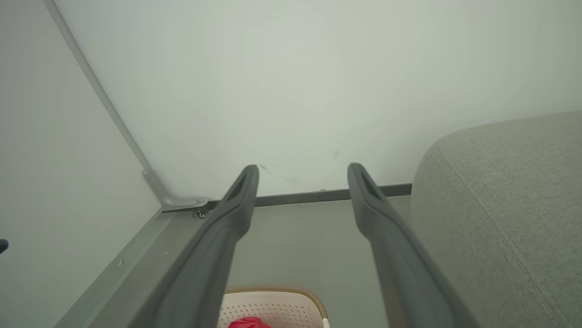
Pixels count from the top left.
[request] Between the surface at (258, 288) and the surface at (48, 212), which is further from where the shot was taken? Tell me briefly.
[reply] The surface at (48, 212), by depth.
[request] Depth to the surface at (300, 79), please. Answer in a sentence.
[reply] The surface at (300, 79) sits about 0.622 m away.
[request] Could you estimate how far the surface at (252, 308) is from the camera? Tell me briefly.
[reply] 0.488 m from the camera.
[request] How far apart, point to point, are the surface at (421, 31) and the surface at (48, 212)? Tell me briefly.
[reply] roughly 1.068 m
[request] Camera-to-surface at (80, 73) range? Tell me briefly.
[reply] 0.727 m or so.
